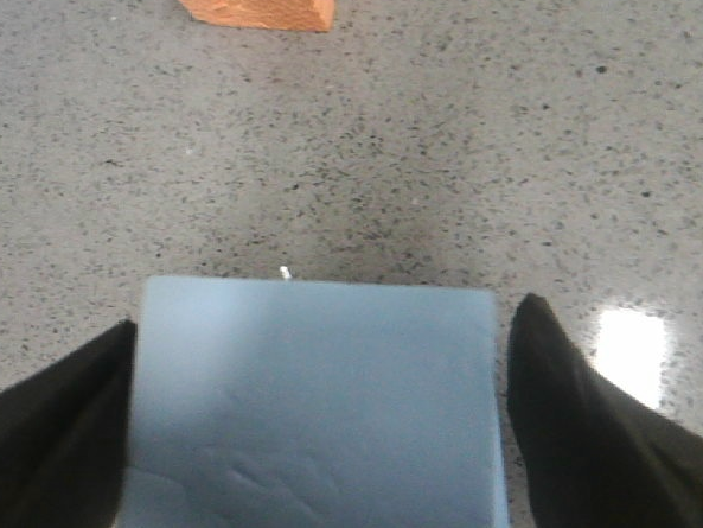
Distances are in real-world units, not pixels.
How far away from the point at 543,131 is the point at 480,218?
39mm

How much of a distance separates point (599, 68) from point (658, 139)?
3.3 cm

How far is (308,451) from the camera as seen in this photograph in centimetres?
8.7

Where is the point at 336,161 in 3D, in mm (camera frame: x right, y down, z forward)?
(-6, -39, 223)

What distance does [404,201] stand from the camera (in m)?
0.21

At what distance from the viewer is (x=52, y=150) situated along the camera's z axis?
0.837 feet

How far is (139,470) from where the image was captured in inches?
3.63

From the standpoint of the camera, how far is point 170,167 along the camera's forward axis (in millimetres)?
240

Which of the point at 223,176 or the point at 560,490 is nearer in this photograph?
the point at 560,490

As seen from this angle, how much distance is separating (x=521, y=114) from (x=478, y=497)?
161 mm

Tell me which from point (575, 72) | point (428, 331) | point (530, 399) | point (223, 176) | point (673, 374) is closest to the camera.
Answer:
point (428, 331)

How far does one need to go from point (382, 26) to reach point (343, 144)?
0.05 meters

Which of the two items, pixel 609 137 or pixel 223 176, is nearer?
pixel 609 137

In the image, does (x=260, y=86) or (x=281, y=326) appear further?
(x=260, y=86)

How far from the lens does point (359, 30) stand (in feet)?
0.76

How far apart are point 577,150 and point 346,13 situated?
10.6 cm

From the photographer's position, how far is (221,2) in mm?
225

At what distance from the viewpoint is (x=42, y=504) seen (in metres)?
0.07

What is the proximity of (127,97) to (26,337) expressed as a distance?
10.9cm

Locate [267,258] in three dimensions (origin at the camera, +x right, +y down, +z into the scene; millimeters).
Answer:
(-32, -2, 223)

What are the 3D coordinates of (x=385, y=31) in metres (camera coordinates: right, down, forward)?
(0.014, -0.092, 0.228)

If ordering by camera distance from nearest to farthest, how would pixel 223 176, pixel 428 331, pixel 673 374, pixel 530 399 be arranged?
pixel 428 331
pixel 530 399
pixel 673 374
pixel 223 176

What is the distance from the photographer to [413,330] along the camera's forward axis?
0.286 feet
